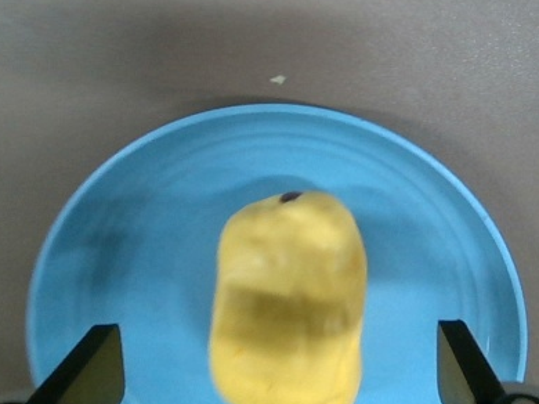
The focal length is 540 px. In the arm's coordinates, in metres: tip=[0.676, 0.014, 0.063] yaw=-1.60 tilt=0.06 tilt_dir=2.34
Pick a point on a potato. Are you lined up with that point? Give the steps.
Potato: pixel (289, 310)
Spot straight below the gripper: (287, 295)
Offset right in the picture ≈ 0.000 m
Offset up in the picture ≈ -0.005 m
Picture right, in the arm's axes = (cos(yaw), sin(yaw)) = (cos(-1.60), sin(-1.60)) = (-0.029, -1.000)
Picture up, in the arm's axes = (-sin(yaw), cos(yaw)) = (1.000, -0.029)
Move = offset right × picture right + offset up × picture up = 0.000 × (-0.029, -1.000) + (-0.005) × (1.000, -0.029) = (-0.005, 0.000) m
New position = tip + move = (0.676, 0.014) + (-0.005, 0.000) = (0.671, 0.014) m
Length of the move = √((-0.005)² + 0.000²) = 0.005 m
Lined up (within 0.02 m)? 0.005 < 0.02, so yes
